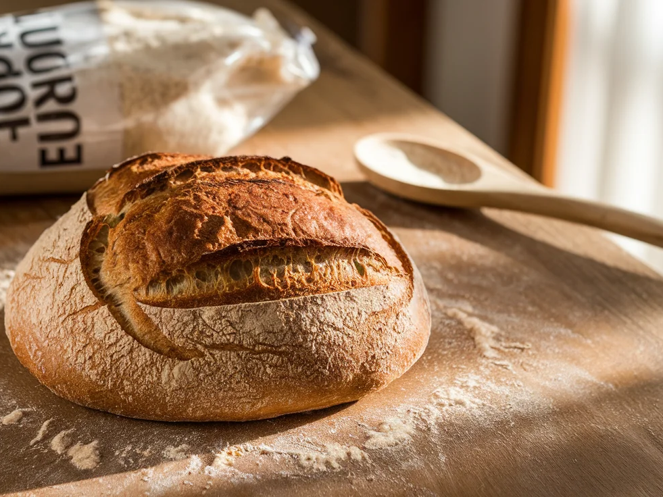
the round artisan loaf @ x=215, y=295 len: 23 cm
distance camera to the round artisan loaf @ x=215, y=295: 75 cm
